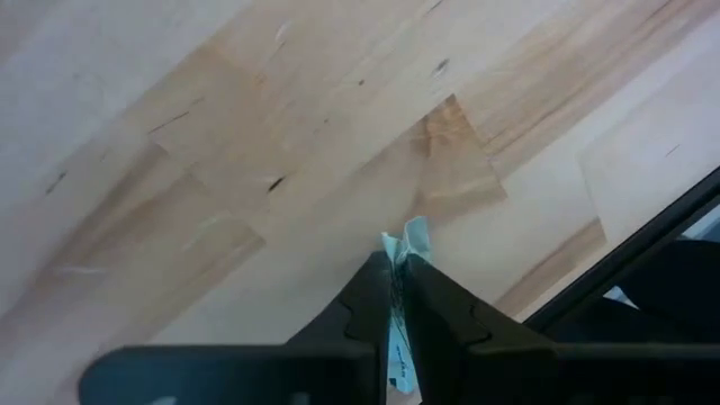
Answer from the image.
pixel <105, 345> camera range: 3.7 inches.
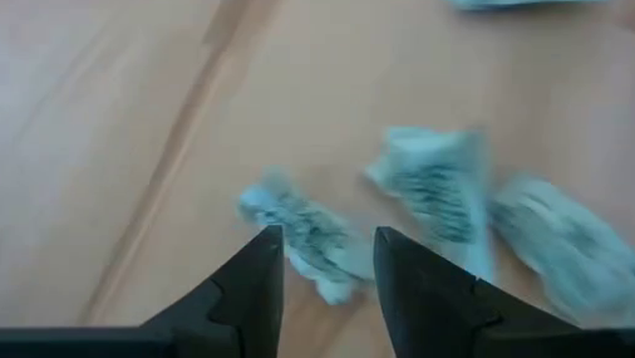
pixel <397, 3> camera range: 6.7 inches.
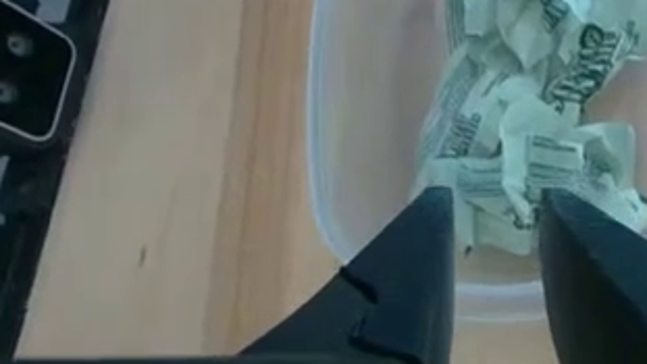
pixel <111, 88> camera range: 10.7 inches.
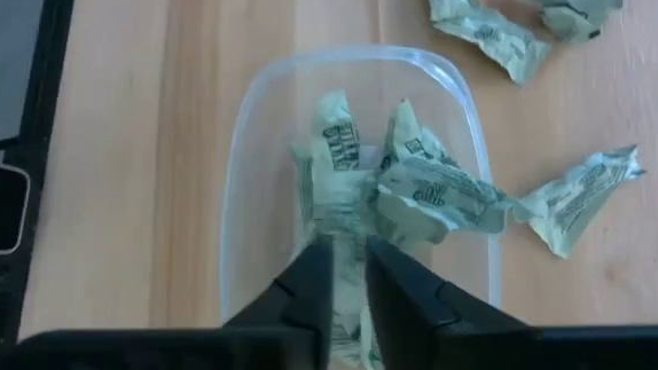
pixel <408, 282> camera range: 3.0 inches.
